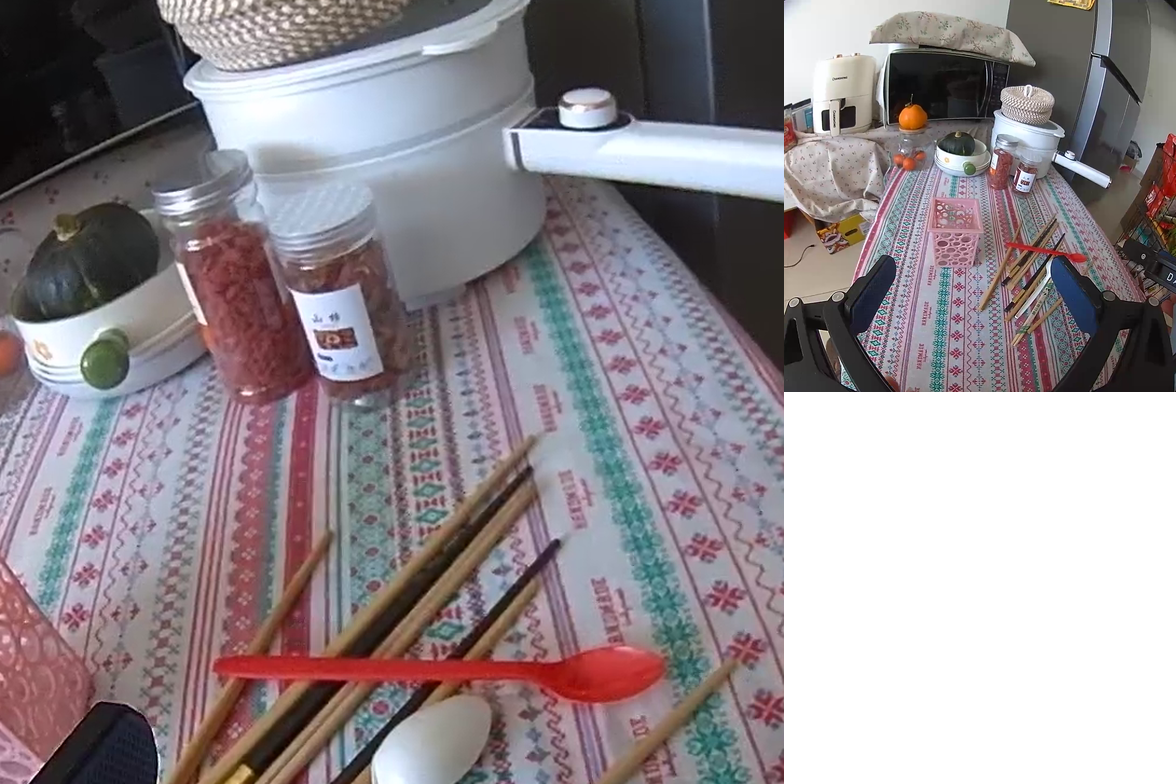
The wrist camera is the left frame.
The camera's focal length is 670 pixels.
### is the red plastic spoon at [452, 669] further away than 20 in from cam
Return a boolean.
false

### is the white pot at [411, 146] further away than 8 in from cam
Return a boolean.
true

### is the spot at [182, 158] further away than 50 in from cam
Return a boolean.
false

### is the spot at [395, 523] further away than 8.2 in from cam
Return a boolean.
true

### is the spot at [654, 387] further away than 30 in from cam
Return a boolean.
false

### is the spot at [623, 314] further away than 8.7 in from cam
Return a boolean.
true

